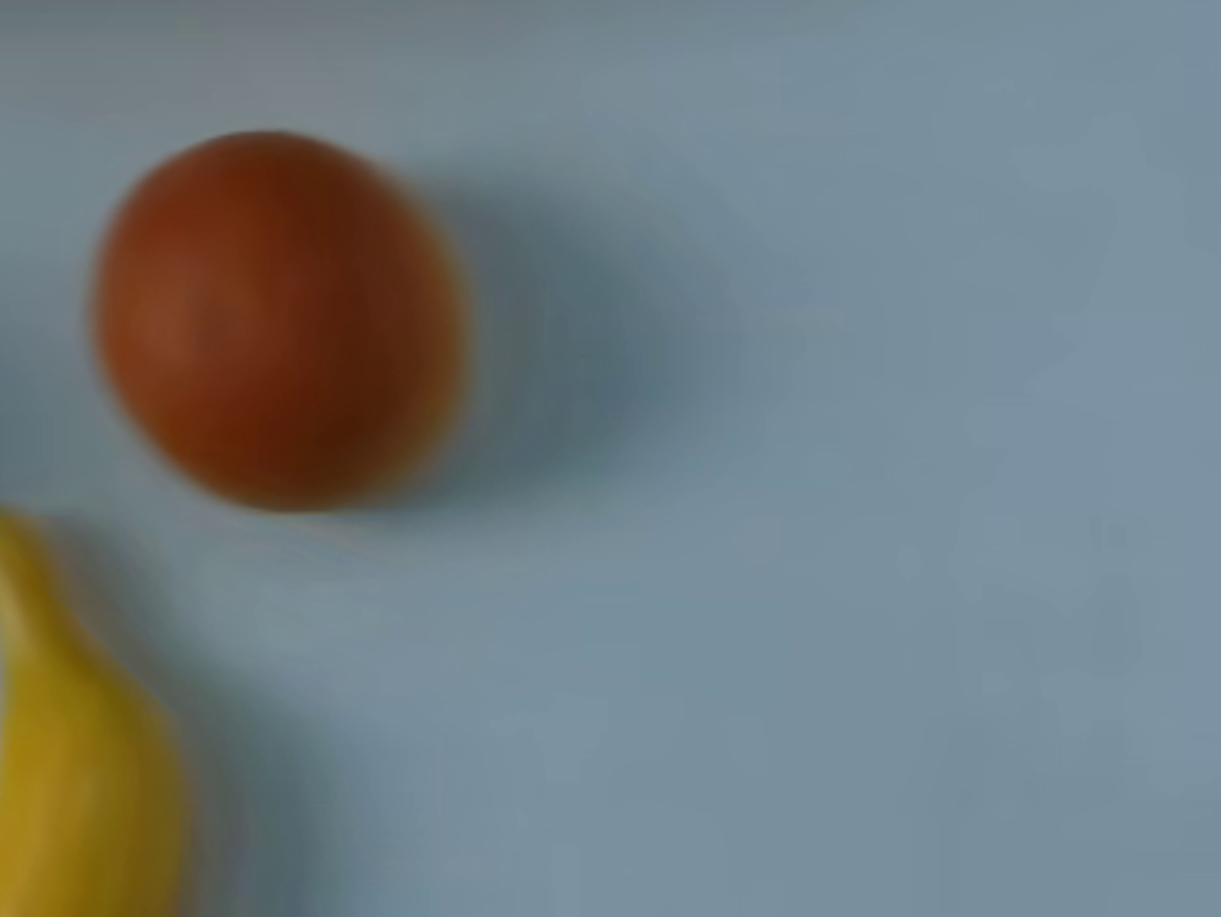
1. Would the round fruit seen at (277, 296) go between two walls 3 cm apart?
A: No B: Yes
A
